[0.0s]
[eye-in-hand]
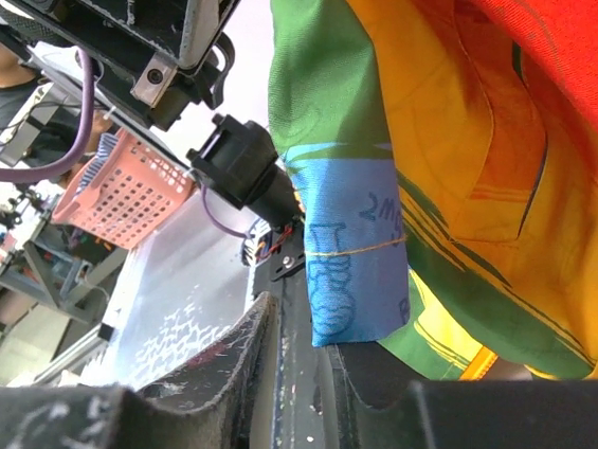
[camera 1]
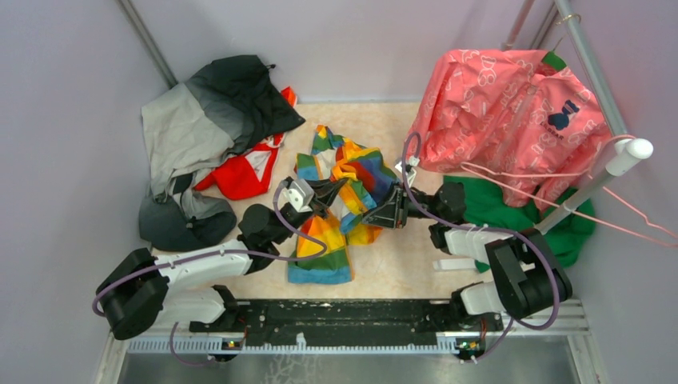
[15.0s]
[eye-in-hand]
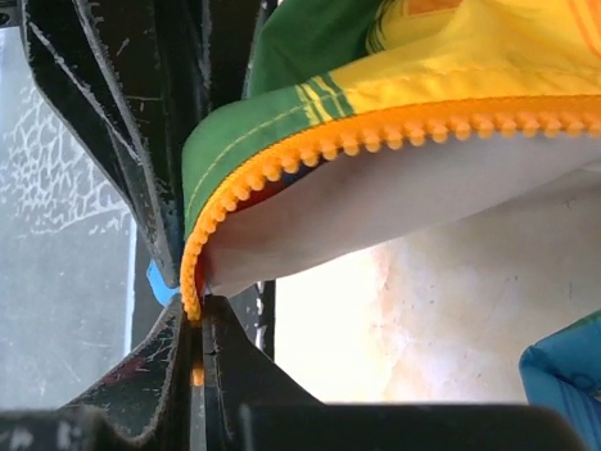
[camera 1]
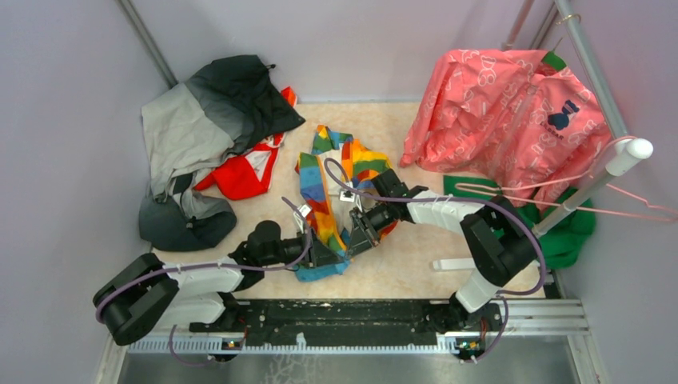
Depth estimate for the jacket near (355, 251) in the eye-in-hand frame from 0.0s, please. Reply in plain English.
Estimated at 10.9 centimeters.
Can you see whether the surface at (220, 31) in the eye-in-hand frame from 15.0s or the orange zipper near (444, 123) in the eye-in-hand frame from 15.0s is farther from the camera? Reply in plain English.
Probably the surface at (220, 31) in the eye-in-hand frame from 15.0s.
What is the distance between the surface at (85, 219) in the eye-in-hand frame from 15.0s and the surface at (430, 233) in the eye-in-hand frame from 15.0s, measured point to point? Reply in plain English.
Somewhere around 29.0 centimeters.
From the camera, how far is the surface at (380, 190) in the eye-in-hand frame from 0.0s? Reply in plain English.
About 11.1 centimeters.
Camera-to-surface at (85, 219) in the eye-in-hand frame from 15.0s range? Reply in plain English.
41.4 centimeters.
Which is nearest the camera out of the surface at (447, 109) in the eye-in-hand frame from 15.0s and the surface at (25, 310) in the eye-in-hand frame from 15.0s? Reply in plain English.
The surface at (447, 109) in the eye-in-hand frame from 15.0s is the nearer one.
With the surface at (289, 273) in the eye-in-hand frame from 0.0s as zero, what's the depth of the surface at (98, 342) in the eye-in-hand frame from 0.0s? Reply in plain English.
About 30.8 centimeters.
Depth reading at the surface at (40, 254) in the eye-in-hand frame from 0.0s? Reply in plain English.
385.0 centimeters from the camera.
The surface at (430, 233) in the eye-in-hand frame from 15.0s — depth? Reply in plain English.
Roughly 22.1 centimeters.
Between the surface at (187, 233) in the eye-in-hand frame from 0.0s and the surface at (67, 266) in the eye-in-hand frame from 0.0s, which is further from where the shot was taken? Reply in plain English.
The surface at (67, 266) in the eye-in-hand frame from 0.0s, I'd say.
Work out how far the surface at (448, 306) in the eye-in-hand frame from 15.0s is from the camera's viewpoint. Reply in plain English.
Looks like 21.2 centimeters.
